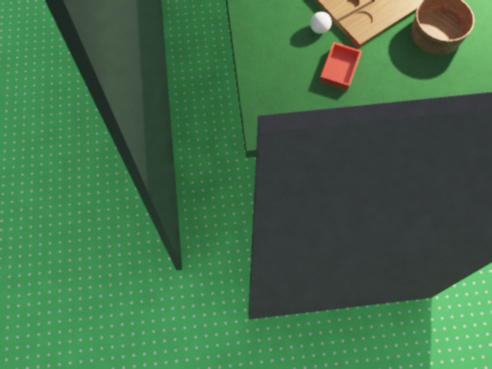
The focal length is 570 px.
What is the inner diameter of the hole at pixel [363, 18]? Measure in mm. 40 millimeters.
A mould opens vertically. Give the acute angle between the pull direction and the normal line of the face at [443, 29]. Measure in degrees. 0°.
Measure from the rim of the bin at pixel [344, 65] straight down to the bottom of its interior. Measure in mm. 18 millimeters.
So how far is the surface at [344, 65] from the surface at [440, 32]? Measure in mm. 223 millimeters.
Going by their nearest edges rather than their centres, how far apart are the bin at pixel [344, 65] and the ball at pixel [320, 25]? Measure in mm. 32 millimeters.
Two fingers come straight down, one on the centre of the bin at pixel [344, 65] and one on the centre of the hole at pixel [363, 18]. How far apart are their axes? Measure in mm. 127 millimeters.
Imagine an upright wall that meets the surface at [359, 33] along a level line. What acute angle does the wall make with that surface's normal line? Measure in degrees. 0°.
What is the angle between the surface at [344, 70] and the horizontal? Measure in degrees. 0°.
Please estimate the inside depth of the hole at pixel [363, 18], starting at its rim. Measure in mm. 4 millimeters.
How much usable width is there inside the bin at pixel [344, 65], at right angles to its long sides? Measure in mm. 53 millimeters.
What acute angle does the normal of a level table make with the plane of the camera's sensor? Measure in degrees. 68°.
